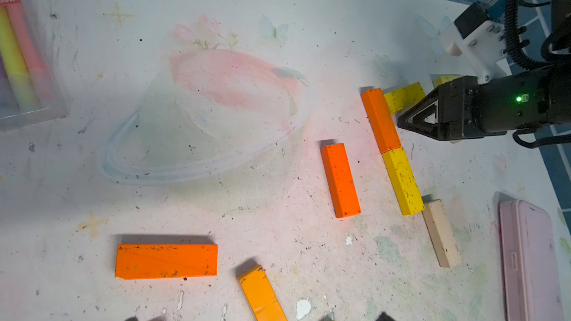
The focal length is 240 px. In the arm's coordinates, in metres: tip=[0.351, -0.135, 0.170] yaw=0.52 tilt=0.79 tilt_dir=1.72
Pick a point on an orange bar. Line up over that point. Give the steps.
Orange bar: at (254, 281)
Where the gripper would land: (205, 278)
Error right in the picture ≈ 0.049 m
Error up in the picture ≈ -0.005 m
Picture right, in the arm's axes = (cos(yaw), sin(yaw)) = (cos(0.52), sin(0.52)) = (0.868, 0.497)
Picture up, in the arm's axes = (-sin(yaw), cos(yaw)) = (-0.497, 0.868)
Move = error right · picture right + error up · picture up = 0.049 · (0.868, 0.497) + (-0.005) · (-0.497, 0.868) = (0.045, 0.020) m
Goal = tip + move = (0.351, -0.135) + (0.045, 0.020) = (0.396, -0.115) m
Distance to move = √(0.045² + 0.020²) = 0.049 m
Lined up already (within 0.02 m)? 0.049 ≥ 0.02, so no
